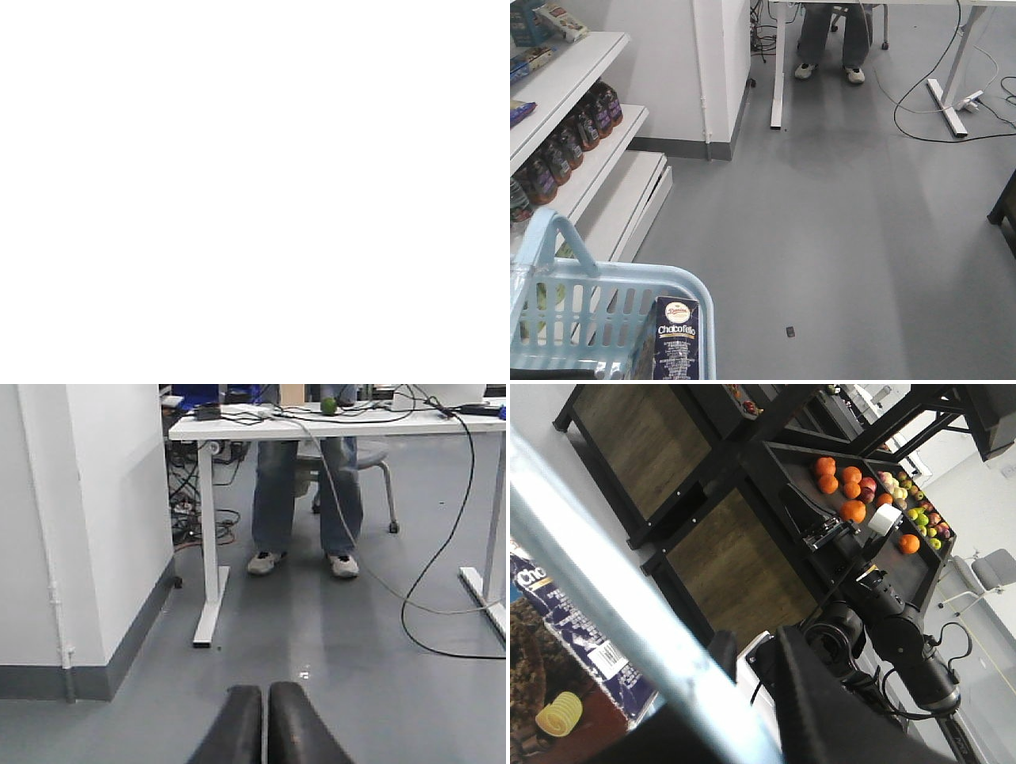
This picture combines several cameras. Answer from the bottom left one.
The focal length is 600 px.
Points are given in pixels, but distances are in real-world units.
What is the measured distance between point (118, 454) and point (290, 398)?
0.715m

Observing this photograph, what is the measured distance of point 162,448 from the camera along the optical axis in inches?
92.20

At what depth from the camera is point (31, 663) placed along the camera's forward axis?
1770 mm

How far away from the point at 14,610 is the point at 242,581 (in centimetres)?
108.0

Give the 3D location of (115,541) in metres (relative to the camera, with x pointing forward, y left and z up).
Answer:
(1.820, 0.413, 0.095)

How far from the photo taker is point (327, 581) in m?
2.559

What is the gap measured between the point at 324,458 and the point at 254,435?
0.702m

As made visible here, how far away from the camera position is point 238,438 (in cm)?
182.0

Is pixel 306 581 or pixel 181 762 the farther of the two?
pixel 306 581

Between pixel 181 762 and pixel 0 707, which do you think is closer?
pixel 181 762

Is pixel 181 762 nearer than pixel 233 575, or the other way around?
pixel 181 762

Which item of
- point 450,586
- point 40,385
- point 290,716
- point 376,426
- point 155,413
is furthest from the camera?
point 450,586

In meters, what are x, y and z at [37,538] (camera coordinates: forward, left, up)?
(1.609, 0.570, 0.094)

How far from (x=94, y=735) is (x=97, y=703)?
0.152 metres

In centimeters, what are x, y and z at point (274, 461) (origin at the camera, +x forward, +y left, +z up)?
(249.6, -8.8, 46.5)

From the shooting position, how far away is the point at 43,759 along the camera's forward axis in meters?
1.550

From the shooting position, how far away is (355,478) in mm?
2513

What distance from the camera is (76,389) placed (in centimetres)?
151.1

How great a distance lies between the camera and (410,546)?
2901 millimetres

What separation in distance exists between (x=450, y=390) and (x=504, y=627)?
81.5 centimetres

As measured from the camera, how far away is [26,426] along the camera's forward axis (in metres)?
1.483

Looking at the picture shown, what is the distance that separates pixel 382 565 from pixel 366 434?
101.1cm

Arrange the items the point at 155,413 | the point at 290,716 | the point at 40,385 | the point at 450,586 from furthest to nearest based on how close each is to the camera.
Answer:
the point at 450,586
the point at 155,413
the point at 40,385
the point at 290,716
